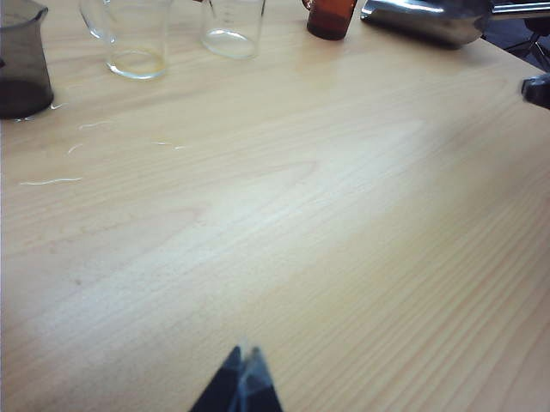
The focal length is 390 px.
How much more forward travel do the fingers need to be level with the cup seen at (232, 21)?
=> I'd say 0.390 m.
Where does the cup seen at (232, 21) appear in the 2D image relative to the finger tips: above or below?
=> In the 2D image, the cup seen at (232, 21) is above the finger tips.
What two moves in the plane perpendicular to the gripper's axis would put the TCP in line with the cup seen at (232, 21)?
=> You'd move 0.047 m left and 0.050 m up.
